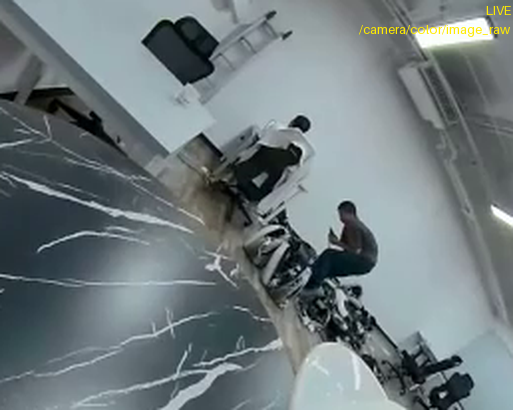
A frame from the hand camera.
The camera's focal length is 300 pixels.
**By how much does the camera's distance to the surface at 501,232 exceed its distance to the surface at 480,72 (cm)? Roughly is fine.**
Roughly 131 cm.

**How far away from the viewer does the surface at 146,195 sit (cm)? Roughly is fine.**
About 62 cm from the camera.

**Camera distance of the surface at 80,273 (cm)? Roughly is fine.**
35 cm or so.

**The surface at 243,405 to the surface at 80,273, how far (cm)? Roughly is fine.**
That's roughly 29 cm.

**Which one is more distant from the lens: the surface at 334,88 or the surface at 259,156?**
The surface at 334,88, I'd say.

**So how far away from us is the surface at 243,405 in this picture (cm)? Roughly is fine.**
The depth is 38 cm.

